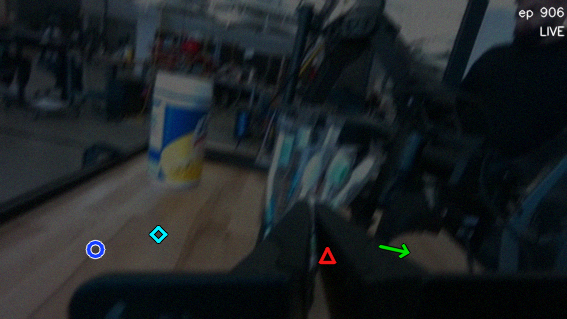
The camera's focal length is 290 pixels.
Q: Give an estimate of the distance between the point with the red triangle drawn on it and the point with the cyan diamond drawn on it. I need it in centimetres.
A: 36.8 cm.
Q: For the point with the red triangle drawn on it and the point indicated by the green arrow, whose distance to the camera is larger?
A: The point indicated by the green arrow.
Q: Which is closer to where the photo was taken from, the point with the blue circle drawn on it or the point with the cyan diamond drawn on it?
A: The point with the blue circle drawn on it.
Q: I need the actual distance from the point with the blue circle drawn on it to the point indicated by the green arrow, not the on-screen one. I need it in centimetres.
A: 45.7 cm.
